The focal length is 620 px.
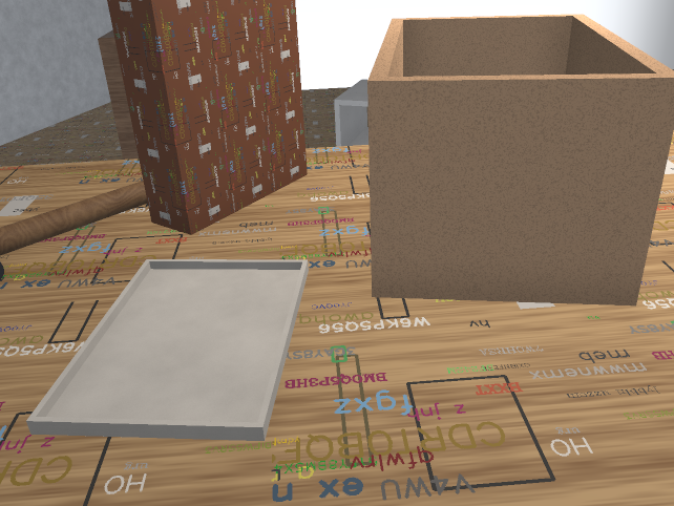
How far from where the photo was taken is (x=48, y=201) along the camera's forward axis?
2.315ft

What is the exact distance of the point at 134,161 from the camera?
816 mm

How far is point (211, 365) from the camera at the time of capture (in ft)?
1.386

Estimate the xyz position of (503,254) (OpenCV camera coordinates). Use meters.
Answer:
(0.124, 0.001, 0.463)

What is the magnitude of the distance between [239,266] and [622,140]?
31.3cm

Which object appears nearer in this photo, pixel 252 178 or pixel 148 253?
pixel 148 253

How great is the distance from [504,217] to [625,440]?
16.9 centimetres

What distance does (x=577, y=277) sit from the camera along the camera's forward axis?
46.4cm

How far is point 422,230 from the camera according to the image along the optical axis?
1.518 ft

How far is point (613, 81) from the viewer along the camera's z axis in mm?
396

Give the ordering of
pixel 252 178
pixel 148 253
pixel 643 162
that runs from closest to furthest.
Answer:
pixel 643 162 → pixel 148 253 → pixel 252 178

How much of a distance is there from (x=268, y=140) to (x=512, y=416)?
16.18 inches

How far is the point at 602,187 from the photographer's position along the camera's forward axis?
0.429 meters

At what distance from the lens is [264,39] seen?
62.8 centimetres

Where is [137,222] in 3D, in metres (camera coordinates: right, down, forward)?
(-0.206, -0.032, 0.644)

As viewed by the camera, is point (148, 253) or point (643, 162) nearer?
point (643, 162)

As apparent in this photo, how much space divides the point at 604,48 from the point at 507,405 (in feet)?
1.070

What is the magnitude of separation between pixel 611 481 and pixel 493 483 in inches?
2.41

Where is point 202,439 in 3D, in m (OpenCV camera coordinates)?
(-0.079, 0.109, 0.366)

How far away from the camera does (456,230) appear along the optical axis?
0.459 m

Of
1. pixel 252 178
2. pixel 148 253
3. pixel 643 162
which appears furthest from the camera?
pixel 252 178

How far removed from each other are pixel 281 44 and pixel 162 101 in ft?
0.530
